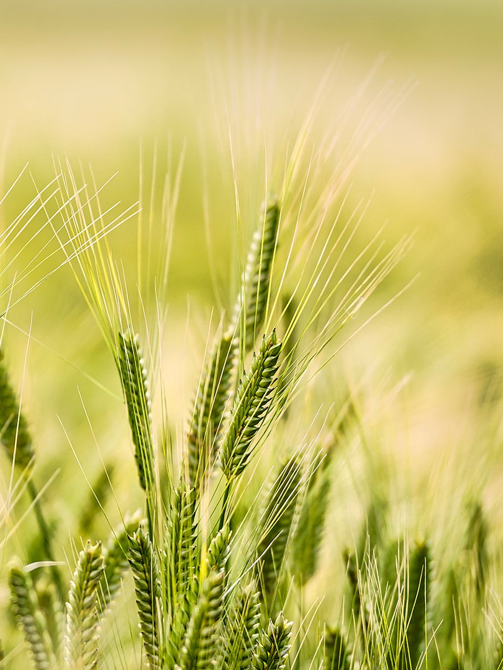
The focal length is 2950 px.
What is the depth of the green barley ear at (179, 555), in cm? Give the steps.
Edges: (177, 486), (176, 609)
Real size: about 5.2 cm
Size in the image = sqrt((177 - 176)^2 + (609 - 486)^2) = 123 px
Distance from the camera = focal length * real size / size in the image = 2950 * 5.2 / 123 = 124.7 cm
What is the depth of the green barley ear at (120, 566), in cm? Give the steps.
Edges: (129, 518), (100, 615)
Real size: about 4.6 cm
Size in the image = sqrt((129 - 100)^2 + (615 - 518)^2) = 101 px
Distance from the camera = focal length * real size / size in the image = 2950 * 4.6 / 101 = 134.4 cm
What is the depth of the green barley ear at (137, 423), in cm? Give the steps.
Edges: (122, 333), (153, 495)
Real size: about 7.2 cm
Size in the image = sqrt((153 - 122)^2 + (495 - 333)^2) = 165 px
Distance from the camera = focal length * real size / size in the image = 2950 * 7.2 / 165 = 128.7 cm
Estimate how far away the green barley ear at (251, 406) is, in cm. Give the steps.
Edges: (276, 334), (225, 476)
Real size: about 6.4 cm
Size in the image = sqrt((276 - 225)^2 + (476 - 334)^2) = 151 px
Distance from the camera = focal length * real size / size in the image = 2950 * 6.4 / 151 = 125.0 cm
